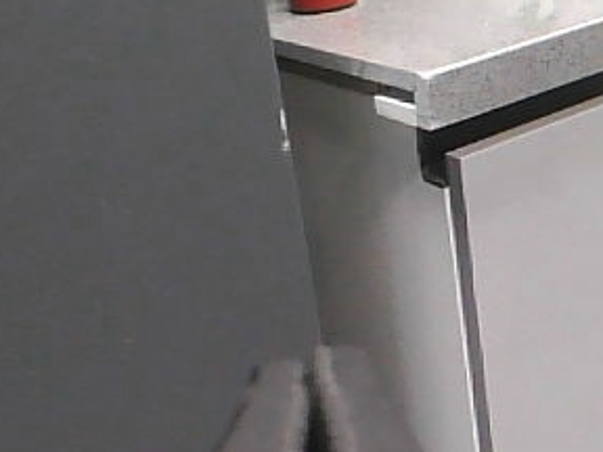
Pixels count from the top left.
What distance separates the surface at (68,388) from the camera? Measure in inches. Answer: 21.7 inches, roughly.
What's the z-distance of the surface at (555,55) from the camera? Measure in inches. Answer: Looks like 31.1 inches.
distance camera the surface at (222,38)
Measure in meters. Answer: It's roughly 0.555 meters from the lens.
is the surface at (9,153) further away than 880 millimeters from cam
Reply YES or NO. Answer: NO
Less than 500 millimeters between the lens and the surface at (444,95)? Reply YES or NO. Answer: NO
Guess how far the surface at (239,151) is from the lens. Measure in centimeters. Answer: Roughly 57.9 centimeters.
